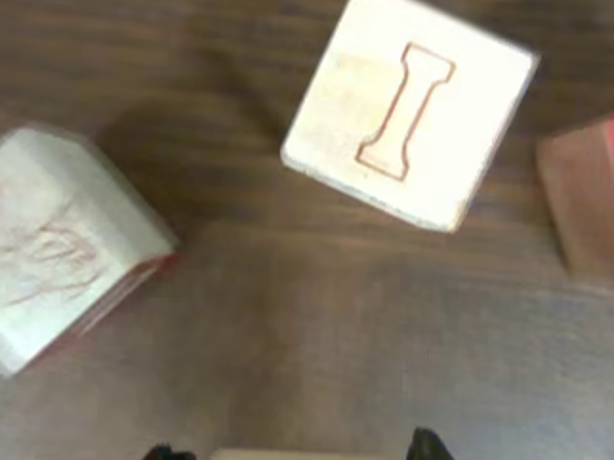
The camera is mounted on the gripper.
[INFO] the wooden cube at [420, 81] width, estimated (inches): 1.2
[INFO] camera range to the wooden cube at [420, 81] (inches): 3.9
